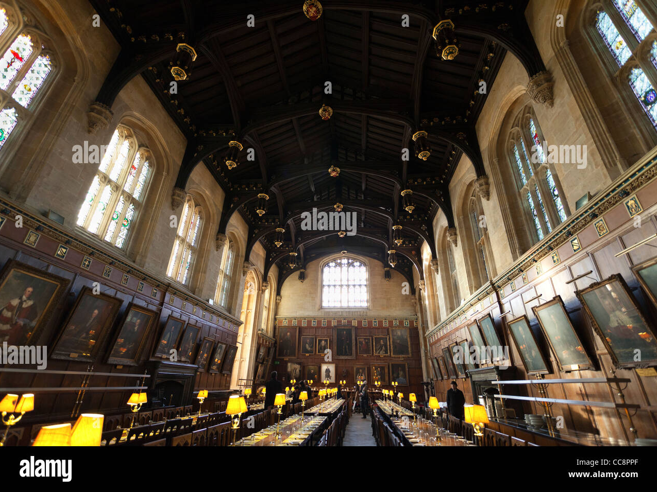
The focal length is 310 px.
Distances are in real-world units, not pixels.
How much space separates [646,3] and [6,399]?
32.3 ft

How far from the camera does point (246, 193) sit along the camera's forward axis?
44.5ft

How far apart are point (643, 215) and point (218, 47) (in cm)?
1015

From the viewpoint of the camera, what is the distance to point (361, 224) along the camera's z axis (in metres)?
19.9

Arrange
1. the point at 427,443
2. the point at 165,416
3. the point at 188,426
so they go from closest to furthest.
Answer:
the point at 427,443 < the point at 188,426 < the point at 165,416

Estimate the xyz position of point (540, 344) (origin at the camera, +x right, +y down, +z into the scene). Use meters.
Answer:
(4.63, 2.14, 6.70)

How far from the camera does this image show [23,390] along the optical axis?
4621mm

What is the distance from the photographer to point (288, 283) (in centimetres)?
2332

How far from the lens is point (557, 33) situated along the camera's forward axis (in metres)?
6.21

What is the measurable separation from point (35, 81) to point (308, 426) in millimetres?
8727

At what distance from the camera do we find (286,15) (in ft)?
27.8

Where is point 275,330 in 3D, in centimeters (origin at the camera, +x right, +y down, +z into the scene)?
(-373, 597, 2182)

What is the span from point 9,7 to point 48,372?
22.3 feet

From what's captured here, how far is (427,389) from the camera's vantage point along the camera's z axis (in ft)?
58.0

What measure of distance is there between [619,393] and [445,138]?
26.4 ft

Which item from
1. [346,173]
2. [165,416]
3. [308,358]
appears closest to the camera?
[165,416]

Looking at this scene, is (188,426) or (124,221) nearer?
(188,426)

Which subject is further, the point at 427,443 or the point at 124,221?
the point at 124,221

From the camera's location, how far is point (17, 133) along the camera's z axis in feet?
18.9

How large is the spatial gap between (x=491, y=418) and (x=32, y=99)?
12062 mm

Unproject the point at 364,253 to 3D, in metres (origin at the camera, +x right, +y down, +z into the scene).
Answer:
(2.72, 0.60, 23.22)

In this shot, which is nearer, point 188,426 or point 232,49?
point 188,426

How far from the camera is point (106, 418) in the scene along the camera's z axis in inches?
235
